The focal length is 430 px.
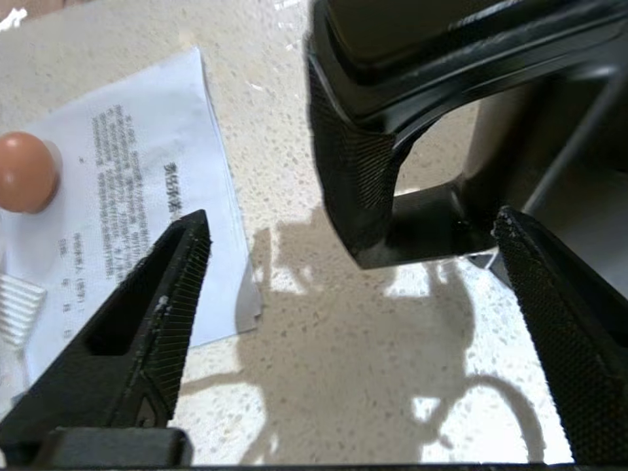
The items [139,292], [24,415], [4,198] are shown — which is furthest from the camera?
[4,198]

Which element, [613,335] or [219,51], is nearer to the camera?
[613,335]

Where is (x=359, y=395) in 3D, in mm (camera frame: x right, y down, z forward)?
(24, 87, 230)

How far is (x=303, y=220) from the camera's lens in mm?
266

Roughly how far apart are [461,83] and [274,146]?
21.3cm

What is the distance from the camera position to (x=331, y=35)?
3.47 inches

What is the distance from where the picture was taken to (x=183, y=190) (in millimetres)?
291

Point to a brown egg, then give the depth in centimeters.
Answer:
[19, 171], 29.2 centimeters

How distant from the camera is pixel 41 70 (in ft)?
1.194

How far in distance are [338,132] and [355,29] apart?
0.024 meters

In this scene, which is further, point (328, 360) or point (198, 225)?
point (328, 360)

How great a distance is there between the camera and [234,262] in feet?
0.876

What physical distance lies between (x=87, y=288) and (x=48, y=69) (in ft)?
0.686

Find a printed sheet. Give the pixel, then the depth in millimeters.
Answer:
[146, 183], 300 millimeters

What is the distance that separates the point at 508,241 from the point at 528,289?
0.055ft

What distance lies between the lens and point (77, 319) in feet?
0.929

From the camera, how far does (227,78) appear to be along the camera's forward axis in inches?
12.32

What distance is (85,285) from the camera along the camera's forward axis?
0.290m

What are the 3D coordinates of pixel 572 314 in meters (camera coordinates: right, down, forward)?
(0.054, 0.017, 0.087)
